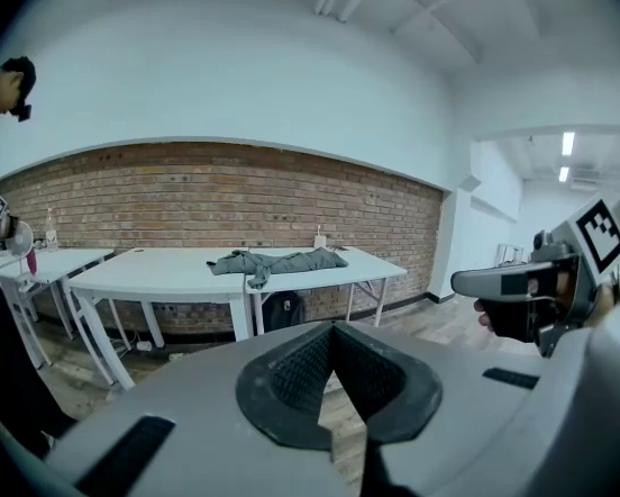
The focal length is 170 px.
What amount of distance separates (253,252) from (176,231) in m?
0.532

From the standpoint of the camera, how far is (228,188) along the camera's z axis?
1017 mm

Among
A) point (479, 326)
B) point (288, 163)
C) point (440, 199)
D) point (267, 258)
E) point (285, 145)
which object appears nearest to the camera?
point (267, 258)

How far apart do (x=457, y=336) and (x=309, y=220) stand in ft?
5.790

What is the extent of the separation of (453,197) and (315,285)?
2010mm

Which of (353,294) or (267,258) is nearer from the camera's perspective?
(267,258)

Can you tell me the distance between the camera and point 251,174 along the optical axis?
1.039m

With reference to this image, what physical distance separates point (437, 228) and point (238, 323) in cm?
221.6

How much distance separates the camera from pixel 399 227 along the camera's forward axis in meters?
1.516

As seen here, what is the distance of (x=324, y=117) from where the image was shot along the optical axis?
3.102 feet

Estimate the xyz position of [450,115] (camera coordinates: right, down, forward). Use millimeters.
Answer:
(1681, -1641, 1287)

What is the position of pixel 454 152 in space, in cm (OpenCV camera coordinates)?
(169.7, -115.1, 140.5)

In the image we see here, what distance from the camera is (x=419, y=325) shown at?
4.670 feet

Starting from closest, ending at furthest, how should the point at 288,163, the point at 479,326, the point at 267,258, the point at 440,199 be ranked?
the point at 267,258 → the point at 288,163 → the point at 479,326 → the point at 440,199

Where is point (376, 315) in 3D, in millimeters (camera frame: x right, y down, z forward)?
(428, 444, 1013)

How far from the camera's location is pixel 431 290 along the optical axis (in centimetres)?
186.0

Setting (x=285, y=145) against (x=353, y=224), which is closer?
(x=285, y=145)

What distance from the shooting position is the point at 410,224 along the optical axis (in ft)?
5.113

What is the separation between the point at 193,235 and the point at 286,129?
892 millimetres

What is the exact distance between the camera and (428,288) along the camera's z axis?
1.906 meters

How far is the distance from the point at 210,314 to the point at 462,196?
2.819 metres

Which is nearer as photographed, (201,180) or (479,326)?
(201,180)

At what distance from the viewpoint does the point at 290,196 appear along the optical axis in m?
1.148
